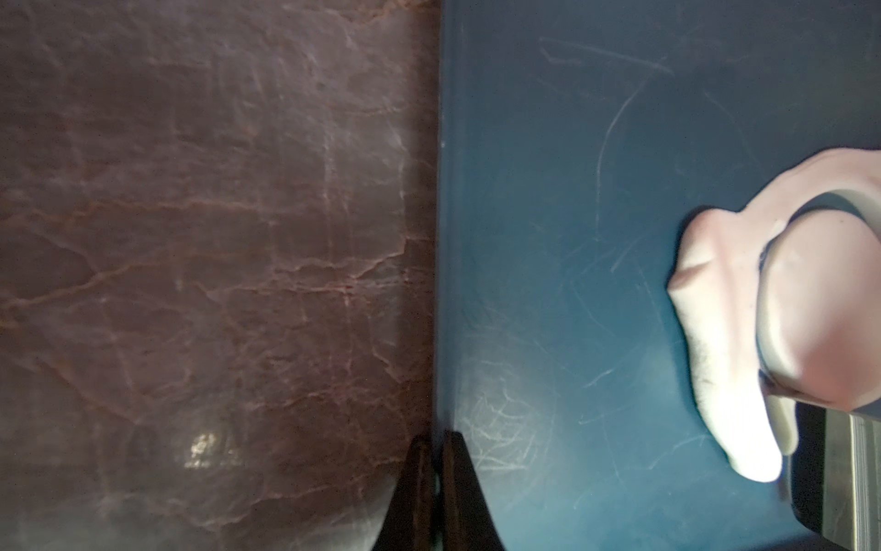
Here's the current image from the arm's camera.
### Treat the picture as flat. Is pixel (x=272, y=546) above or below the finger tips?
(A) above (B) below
B

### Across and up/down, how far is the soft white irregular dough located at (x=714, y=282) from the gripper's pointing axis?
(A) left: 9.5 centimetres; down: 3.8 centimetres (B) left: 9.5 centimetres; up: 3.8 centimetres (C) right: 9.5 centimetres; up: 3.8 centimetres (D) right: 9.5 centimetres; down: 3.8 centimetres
C

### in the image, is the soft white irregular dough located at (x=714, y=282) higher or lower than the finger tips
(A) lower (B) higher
B

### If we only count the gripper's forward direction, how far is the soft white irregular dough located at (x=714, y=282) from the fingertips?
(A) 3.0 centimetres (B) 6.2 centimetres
A

